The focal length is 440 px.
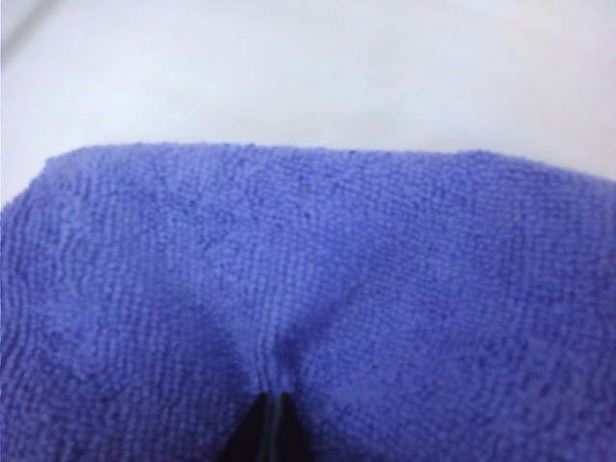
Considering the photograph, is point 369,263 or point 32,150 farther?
point 32,150

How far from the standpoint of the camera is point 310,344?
0.104 m

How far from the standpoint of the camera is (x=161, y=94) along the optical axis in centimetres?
14.0

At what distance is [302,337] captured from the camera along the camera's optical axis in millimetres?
104

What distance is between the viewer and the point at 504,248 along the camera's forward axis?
0.347 ft

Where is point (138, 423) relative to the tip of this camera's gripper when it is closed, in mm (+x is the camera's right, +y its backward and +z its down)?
(-28, 3, 4)

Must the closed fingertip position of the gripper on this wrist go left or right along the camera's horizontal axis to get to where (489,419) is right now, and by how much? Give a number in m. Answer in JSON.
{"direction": "right", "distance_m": 0.047}

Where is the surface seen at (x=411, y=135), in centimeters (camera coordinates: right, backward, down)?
(3.0, -13.5, -2.9)

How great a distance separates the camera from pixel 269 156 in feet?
0.363

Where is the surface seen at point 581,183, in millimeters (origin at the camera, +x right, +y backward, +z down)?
(66, -109, -11)

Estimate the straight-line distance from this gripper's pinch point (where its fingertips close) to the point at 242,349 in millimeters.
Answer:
14

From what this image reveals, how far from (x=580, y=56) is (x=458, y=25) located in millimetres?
42

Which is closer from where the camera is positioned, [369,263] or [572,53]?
[369,263]

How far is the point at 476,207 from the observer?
10.8 centimetres

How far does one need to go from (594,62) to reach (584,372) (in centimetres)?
10.5

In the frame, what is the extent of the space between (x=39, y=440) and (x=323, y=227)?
7.3 cm

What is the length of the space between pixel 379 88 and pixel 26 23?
123mm

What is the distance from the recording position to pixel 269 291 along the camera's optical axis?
0.104 m

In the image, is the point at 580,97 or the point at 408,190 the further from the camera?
the point at 580,97

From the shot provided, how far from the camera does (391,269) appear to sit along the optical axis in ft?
0.351

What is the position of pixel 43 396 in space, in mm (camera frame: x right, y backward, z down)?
(-56, -90, 34)

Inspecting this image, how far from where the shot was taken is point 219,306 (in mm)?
104

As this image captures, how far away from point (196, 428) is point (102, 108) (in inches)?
3.96
